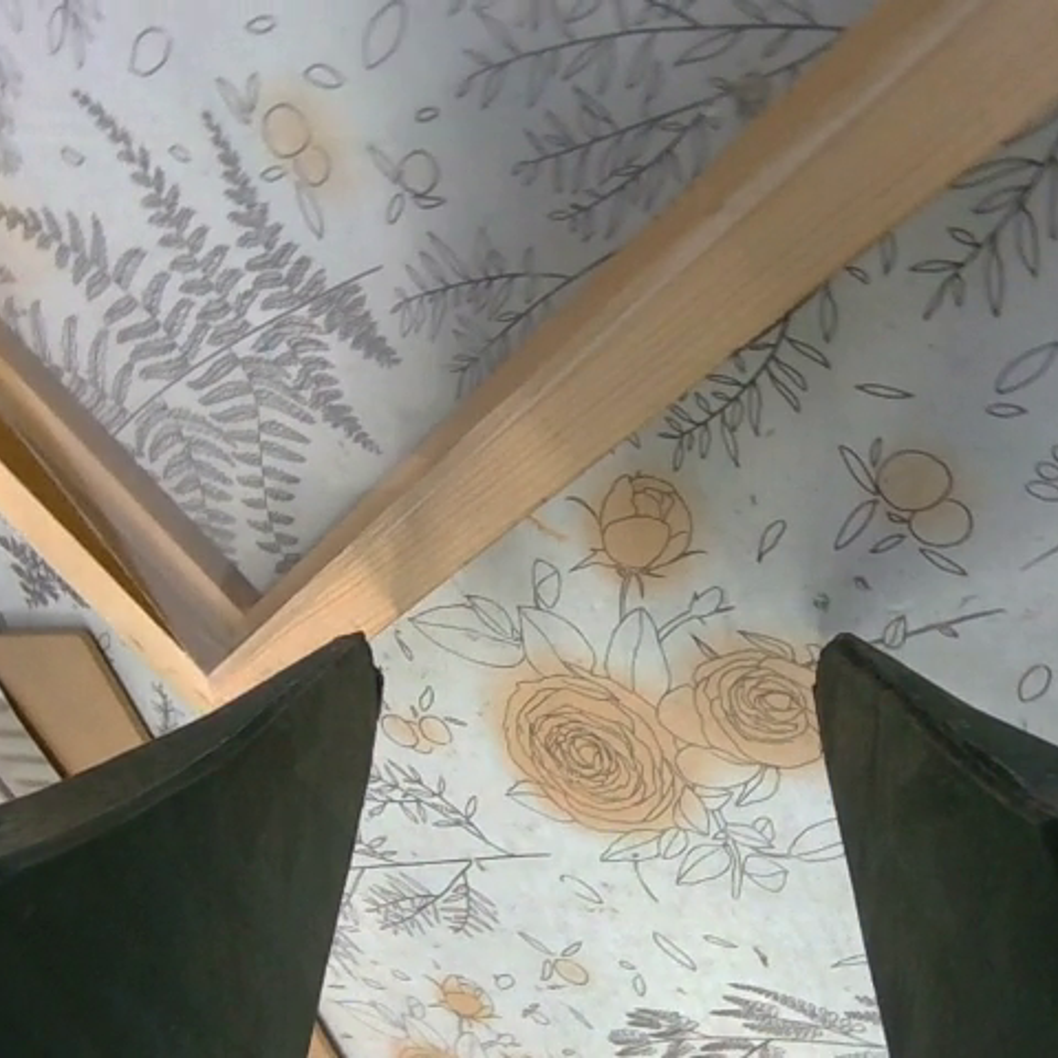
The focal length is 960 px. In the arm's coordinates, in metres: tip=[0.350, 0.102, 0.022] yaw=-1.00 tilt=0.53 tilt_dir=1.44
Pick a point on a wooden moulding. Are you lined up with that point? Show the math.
Wooden moulding: at (944, 71)
Going straight down, the gripper lands at: (642, 591)
Error right in the image ≈ 0.038 m
Error up in the image ≈ 0.084 m
Image right, in the arm's axes = (cos(yaw), sin(yaw)) = (cos(-1.00), sin(-1.00)) = (0.540, -0.841)
Image up, in the arm's axes = (-sin(yaw), cos(yaw)) = (0.841, 0.540)
Move = error right × image right + error up × image up = 0.038 × (0.540, -0.841) + 0.084 × (0.841, 0.540) = (0.091, 0.013) m
Goal = tip + move = (0.350, 0.102) + (0.091, 0.013) = (0.441, 0.115) m
Distance to move = √(0.091² + 0.013²) = 0.092 m
Lined up (within 0.02 m)? 0.092 ≥ 0.02, so no
